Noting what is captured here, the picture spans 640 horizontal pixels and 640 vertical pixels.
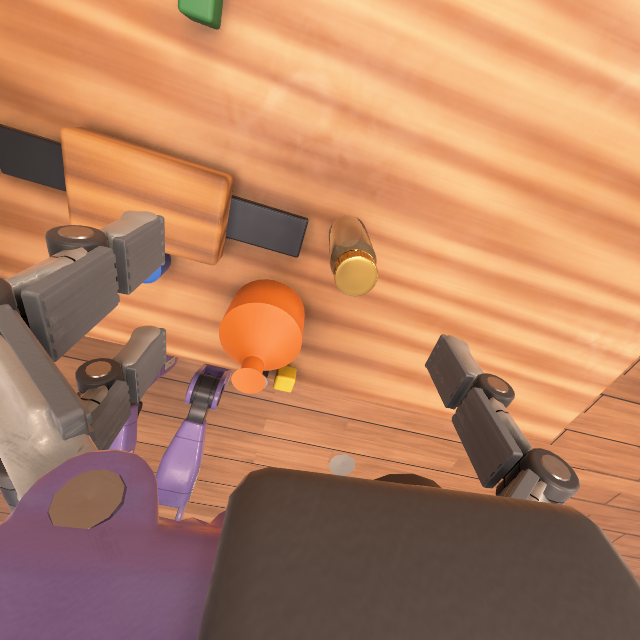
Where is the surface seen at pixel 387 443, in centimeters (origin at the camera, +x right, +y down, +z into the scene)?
(36.6, 67.0, 176.0)

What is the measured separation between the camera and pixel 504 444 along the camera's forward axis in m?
0.11

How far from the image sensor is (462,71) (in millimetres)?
316

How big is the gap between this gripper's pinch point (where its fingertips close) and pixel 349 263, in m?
0.14

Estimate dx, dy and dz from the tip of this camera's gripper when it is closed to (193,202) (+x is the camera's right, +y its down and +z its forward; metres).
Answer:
(-0.125, -0.124, 0.183)

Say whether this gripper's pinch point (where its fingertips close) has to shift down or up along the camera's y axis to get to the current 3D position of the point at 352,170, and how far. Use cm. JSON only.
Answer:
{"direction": "up", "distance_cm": 17.0}

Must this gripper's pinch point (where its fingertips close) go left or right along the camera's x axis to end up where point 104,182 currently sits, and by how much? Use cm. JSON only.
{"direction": "left", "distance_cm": 21.1}

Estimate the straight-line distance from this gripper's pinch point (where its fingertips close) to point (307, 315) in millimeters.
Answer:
310

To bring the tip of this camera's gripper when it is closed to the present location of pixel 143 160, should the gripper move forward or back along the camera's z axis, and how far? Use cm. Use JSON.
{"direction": "forward", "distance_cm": 16.2}

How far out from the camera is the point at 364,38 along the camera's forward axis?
0.996 feet

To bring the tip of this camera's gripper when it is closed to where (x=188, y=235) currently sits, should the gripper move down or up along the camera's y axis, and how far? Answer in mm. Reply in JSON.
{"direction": "up", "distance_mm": 95}

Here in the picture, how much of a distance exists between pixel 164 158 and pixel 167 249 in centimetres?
9.3

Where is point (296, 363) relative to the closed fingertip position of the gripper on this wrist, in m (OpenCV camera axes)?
(-0.031, 0.066, 0.356)

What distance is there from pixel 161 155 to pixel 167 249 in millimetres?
95

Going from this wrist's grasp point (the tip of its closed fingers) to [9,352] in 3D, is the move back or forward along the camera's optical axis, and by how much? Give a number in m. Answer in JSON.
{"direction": "back", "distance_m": 0.098}

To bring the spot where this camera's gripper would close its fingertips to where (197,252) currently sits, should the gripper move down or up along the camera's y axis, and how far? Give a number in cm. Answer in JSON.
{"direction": "up", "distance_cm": 7.8}

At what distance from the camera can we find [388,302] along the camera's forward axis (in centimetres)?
45.1

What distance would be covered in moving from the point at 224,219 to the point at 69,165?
0.500 feet

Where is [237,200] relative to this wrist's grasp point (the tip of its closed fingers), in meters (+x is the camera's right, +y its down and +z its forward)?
(-0.088, -0.139, 0.216)

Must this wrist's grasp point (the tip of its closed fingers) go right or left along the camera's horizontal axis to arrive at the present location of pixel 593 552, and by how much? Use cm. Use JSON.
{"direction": "right", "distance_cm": 2.7}
